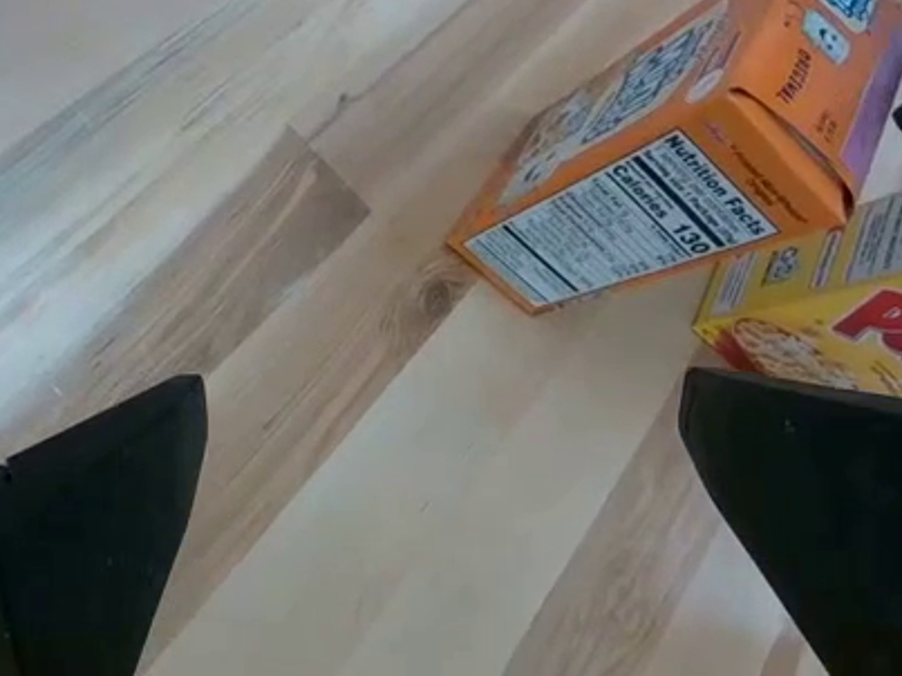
(1) What's the along-axis gap between the gripper tips and the box at (694, 160) (inches)?
Solution: Roughly 2.8 inches
(2) How far do the fingertips need to slide left or right to match up with the box at (694, 160) (inches)?
Solution: Right: 2.5 inches
(3) Tool frame: the box at (694, 160)'s up/down offset from the tool axis (inches)?
Solution: Up: 1.0 inches
